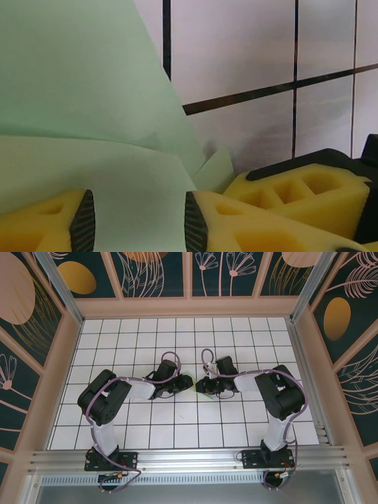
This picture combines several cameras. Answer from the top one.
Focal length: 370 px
### The gripper must shift which way to line up with the sheet at (x=22, y=31), left or right?
left

### I'd like to know the vertical offset, gripper frame, from my fingers' line to the sheet at (x=22, y=31).
up: 1.7 inches

### How far must the end effector move forward until its tips are level with the sheet at (x=22, y=31)?
about 0.5 inches

